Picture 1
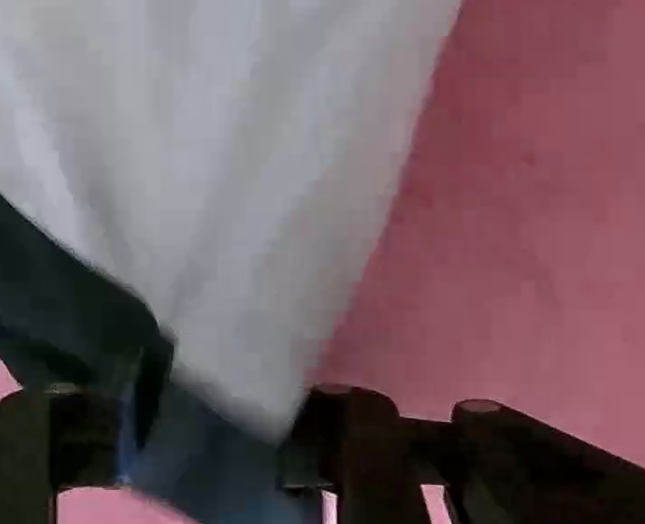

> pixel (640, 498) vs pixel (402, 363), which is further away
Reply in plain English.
Pixel (402, 363) is deeper.
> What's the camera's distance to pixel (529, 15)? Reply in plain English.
I'd say 13.0 centimetres.
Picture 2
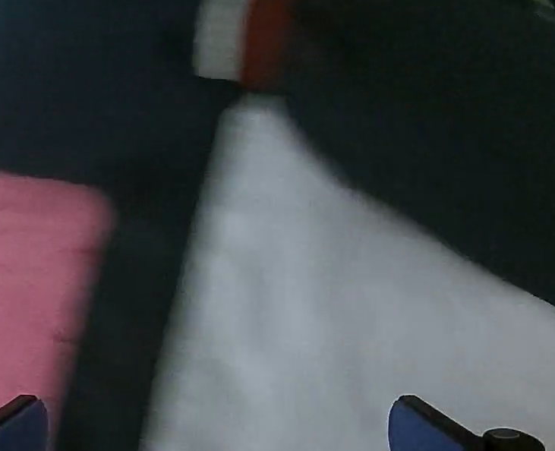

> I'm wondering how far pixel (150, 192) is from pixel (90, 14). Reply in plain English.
My estimate is 11.6 centimetres.
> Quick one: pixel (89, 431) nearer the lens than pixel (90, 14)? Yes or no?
yes
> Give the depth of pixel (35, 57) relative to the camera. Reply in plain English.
About 26.5 centimetres.
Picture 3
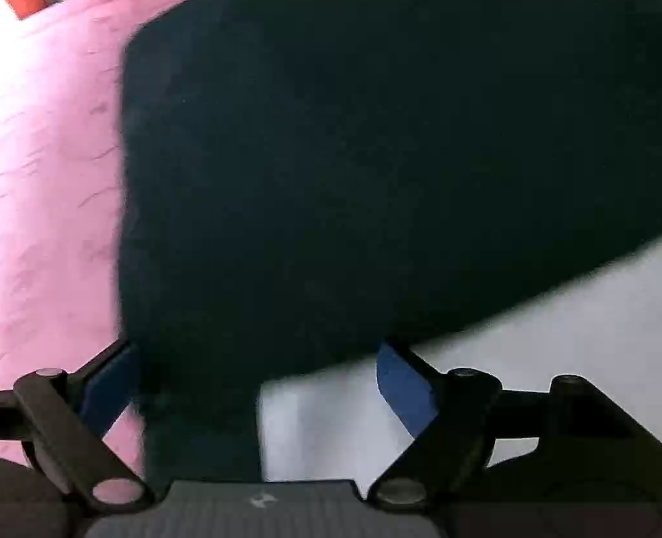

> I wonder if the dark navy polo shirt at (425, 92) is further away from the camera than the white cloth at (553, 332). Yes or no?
yes
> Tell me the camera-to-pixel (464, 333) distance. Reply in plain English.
It's about 16.3 centimetres away.
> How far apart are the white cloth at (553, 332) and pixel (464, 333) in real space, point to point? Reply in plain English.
It comes to 3.4 centimetres.
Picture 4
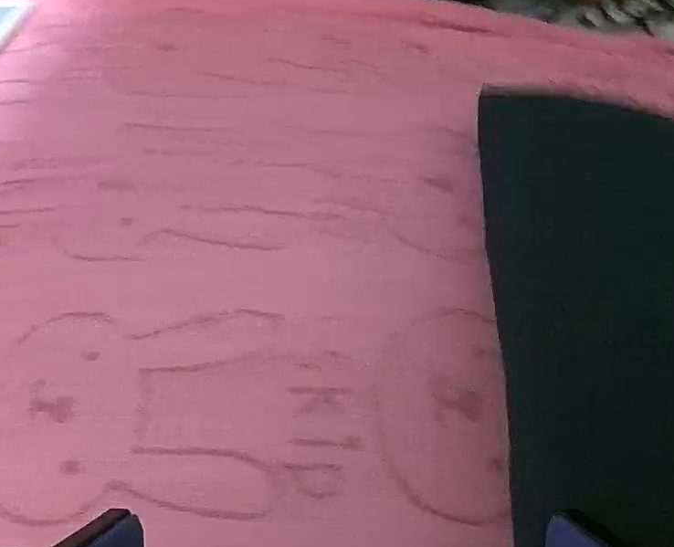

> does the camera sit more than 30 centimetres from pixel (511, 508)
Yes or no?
no
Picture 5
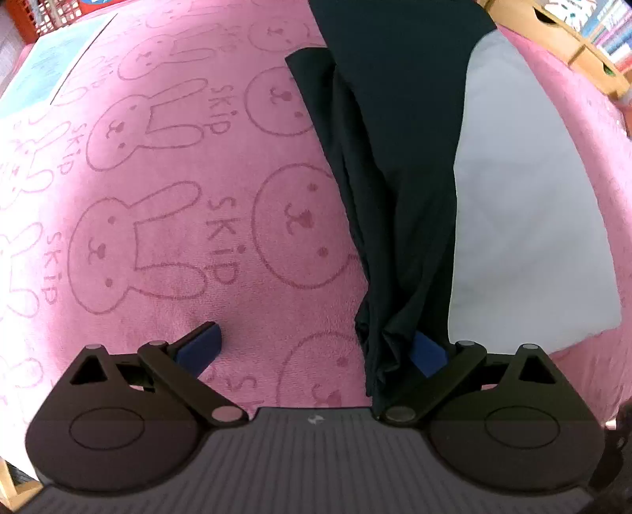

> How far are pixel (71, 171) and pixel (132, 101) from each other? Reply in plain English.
About 7.6 centimetres, straight-line.
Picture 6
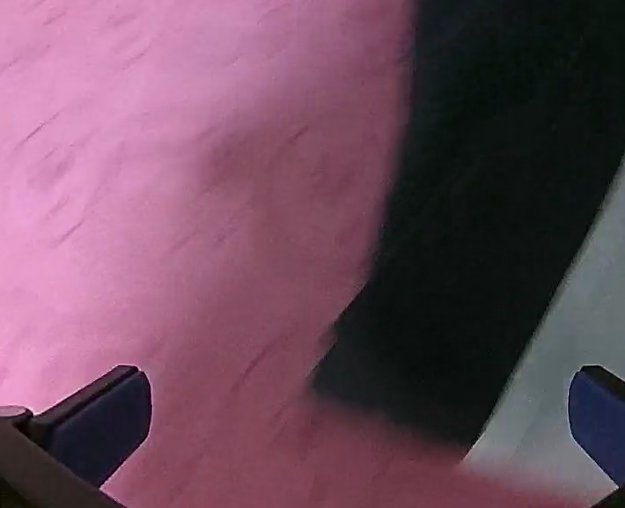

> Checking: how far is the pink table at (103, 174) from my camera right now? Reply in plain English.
I'd estimate 27.8 centimetres.
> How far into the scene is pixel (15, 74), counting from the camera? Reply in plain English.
It's 31.1 centimetres away.
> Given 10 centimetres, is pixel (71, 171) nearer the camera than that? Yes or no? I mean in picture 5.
no
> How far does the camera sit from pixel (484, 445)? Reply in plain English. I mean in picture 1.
It's 8.8 centimetres away.
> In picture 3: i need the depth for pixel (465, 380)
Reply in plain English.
Looks like 10.4 centimetres.
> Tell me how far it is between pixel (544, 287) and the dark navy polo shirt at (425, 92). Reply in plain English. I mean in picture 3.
9.5 centimetres
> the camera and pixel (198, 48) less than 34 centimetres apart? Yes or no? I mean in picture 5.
yes
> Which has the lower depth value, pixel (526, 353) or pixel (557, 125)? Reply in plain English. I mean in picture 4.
Pixel (526, 353) is closer to the camera.
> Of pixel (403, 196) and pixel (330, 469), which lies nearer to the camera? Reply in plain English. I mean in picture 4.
Pixel (330, 469) is closer.
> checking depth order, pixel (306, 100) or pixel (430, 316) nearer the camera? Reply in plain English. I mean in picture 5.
I'd say pixel (430, 316).
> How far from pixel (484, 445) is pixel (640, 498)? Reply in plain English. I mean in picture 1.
Estimated: 2.4 centimetres.
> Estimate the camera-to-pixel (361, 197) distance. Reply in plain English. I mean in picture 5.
Roughly 14.4 centimetres.
